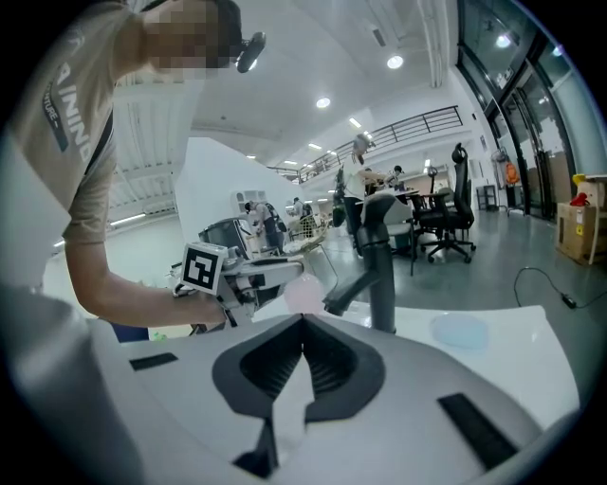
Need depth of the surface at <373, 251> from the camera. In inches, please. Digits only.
6.9

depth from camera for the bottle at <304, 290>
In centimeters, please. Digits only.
22.7

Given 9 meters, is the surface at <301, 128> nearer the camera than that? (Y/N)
Y.

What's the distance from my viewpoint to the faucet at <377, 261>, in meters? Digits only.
0.176

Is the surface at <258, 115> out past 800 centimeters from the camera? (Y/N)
N.

